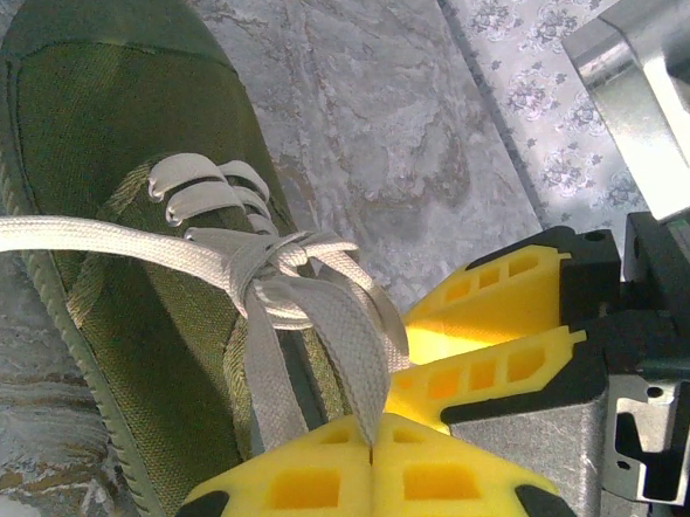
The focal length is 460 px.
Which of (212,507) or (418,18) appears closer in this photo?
(212,507)

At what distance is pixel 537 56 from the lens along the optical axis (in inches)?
23.36

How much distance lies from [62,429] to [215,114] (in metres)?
0.12

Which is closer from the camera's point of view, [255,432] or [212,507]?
[212,507]

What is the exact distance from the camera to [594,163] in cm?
59.9

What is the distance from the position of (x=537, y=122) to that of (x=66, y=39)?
597mm

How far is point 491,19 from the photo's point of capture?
23.91 inches

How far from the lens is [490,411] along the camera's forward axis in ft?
0.34

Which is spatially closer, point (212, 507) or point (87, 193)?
point (212, 507)

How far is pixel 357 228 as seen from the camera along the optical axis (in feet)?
0.97

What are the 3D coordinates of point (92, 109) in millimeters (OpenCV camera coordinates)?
(-83, -49, 154)

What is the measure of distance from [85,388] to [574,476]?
0.495 ft

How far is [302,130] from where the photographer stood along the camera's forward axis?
28.6cm

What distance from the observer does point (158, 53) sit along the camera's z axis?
17.5cm

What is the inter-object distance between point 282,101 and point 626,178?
1.659ft

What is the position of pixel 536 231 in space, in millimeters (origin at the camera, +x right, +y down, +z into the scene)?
(238, -34, 563)

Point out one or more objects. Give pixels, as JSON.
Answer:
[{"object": "shoe", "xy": [109, 215]}]

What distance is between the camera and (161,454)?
13.0cm
